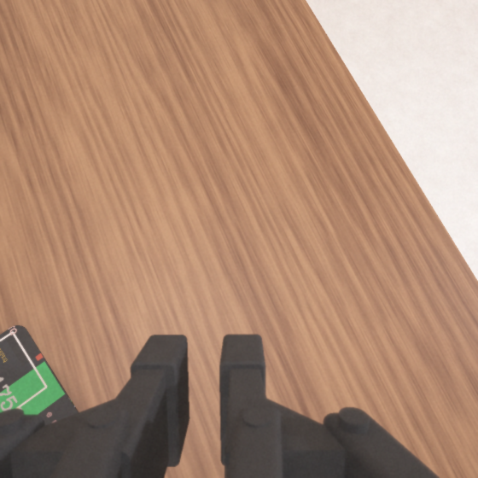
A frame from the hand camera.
Is the gripper's aim off point (x=67, y=241) by no more than 30 millimeters? Answer: No.
how far forward must the claw go to be level with point (x=67, y=241)
Report lengths in millimeters. Answer: About 35 millimeters.
how far left or right do the fingers have to go to be in line with point (x=96, y=111)
Report lengths in millimeters. Answer: Left 50 millimeters.
Say the depth of point (x=96, y=111). Report lengths in millimeters. Answer: About 144 millimeters.
To point the jaws dead-on at point (x=345, y=109), how much should they move horizontally and vertically in the tool frame? Report lengths in millimeters. Answer: Right 55 millimeters and up 87 millimeters.
